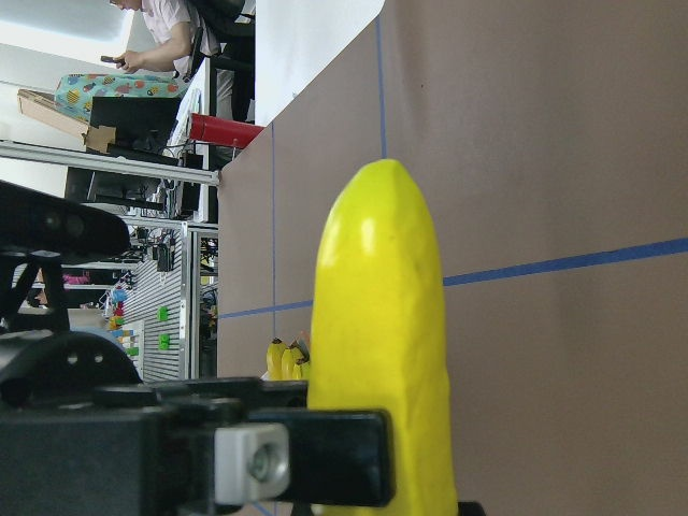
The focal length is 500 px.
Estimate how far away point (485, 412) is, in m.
0.504
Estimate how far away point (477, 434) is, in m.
0.511
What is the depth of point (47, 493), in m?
0.098
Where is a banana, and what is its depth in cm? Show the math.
Pixel: (378, 301)
Edges: (312, 344), (444, 336)
Span in the image = sqrt((444 - 312)^2 + (344 - 336)^2) = 132 px
True span ≈ 3.6 cm
Distance from the camera = focal length * true span / span in the image = 500 * 3.6 / 132 = 13.6 cm
